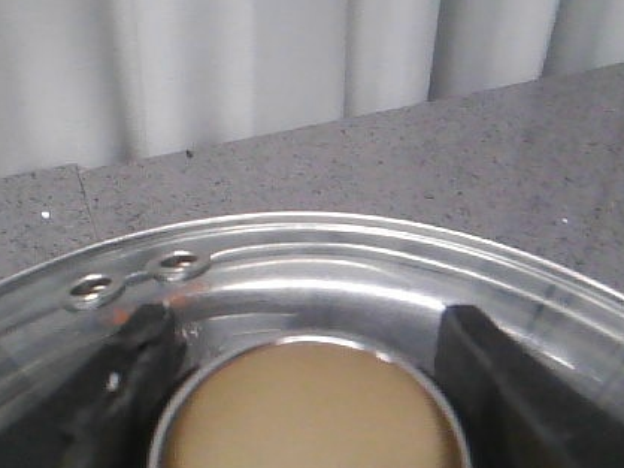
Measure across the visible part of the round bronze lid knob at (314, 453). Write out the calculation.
Actual size ≈ 3.7 cm
Edges: (148, 453), (469, 453)
Apparent size = 469 - 148 = 321 px
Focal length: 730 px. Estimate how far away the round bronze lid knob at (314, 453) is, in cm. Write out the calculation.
Depth = focal length * actual size / apparent size = 730 * 3.7 / 321 = 8.4 cm
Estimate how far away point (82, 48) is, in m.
0.471
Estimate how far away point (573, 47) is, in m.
0.659
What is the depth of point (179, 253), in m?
0.216
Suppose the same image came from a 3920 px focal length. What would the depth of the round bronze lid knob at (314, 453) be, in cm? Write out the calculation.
Depth = focal length * actual size / apparent size = 3920 * 3.7 / 321 = 45.2 cm
